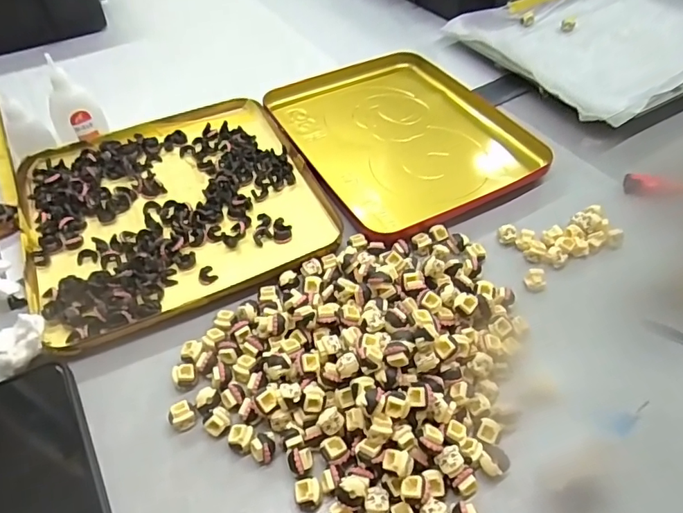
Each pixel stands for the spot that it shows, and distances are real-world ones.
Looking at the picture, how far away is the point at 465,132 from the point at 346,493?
1.202 feet

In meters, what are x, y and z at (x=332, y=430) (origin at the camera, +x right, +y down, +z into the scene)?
(-0.005, 0.104, 0.301)

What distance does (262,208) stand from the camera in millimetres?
447

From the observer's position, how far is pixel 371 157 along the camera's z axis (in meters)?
0.496

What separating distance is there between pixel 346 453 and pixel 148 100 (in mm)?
498

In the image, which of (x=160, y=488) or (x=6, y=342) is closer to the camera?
(x=160, y=488)

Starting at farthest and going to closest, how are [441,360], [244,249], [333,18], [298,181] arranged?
[333,18]
[298,181]
[244,249]
[441,360]

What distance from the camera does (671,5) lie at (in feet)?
2.250

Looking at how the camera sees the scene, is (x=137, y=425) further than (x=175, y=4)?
No

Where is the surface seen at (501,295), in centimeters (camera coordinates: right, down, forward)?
(11.7, 2.9, 37.1)

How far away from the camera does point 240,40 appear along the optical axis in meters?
0.684

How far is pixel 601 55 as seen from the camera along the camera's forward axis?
606 millimetres

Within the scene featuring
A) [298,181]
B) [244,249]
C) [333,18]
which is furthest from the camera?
[333,18]

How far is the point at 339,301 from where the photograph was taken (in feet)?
1.200

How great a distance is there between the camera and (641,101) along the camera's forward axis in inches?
19.34

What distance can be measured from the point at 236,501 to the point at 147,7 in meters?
0.668

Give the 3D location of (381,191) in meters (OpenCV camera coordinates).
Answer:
(0.037, -0.061, 0.471)

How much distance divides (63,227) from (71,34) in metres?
0.379

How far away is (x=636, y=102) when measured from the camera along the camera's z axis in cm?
49.3

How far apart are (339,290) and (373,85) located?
30.9 centimetres

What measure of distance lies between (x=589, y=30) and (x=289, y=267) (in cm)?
54.2

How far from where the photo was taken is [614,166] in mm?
490

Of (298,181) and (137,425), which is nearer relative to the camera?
(137,425)
